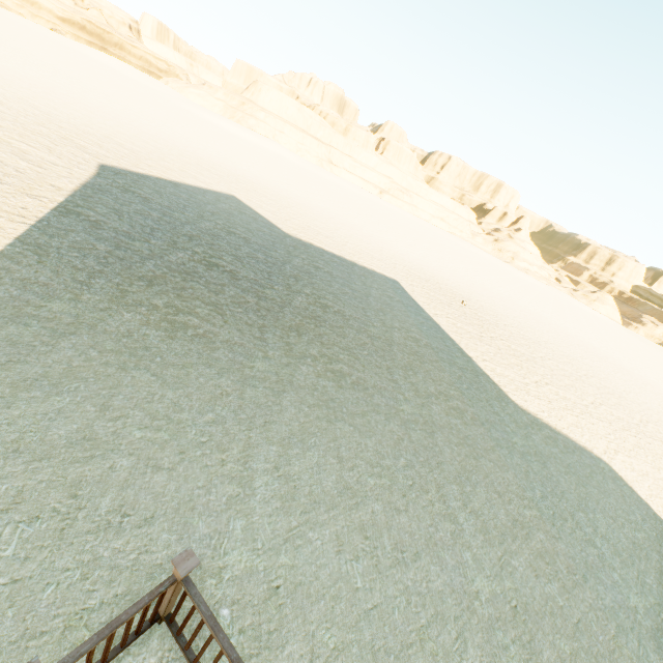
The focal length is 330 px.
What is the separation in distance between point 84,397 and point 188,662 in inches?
135

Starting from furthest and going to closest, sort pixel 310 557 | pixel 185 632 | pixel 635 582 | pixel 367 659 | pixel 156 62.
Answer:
1. pixel 156 62
2. pixel 635 582
3. pixel 310 557
4. pixel 367 659
5. pixel 185 632

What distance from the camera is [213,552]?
12.4ft

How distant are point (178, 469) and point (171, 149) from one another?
23227 mm

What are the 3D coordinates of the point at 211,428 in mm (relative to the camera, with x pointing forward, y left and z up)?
(5148, 1858, -1504)

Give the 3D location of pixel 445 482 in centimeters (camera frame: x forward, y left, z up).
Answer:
(650, -224, -295)

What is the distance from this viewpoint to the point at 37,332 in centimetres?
521

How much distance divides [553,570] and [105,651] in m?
6.75

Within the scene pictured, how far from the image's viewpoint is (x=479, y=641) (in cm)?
425

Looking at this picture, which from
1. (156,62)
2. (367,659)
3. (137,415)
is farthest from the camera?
(156,62)

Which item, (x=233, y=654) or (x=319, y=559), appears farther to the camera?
(x=319, y=559)

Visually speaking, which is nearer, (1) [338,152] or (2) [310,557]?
(2) [310,557]

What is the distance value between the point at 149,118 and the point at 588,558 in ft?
122

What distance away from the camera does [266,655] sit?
3252 millimetres

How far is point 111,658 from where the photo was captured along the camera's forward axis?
2705 mm

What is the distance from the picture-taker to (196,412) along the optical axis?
5262mm

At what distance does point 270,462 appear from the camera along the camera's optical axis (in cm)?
511

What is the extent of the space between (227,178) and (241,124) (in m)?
53.8

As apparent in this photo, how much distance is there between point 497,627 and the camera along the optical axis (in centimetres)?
452

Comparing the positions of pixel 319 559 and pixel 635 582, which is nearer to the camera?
pixel 319 559

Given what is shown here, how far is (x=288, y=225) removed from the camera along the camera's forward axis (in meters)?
18.3

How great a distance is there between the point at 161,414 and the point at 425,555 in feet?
14.7

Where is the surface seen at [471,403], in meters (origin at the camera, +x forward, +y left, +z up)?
(9.90, -4.19, -2.15)
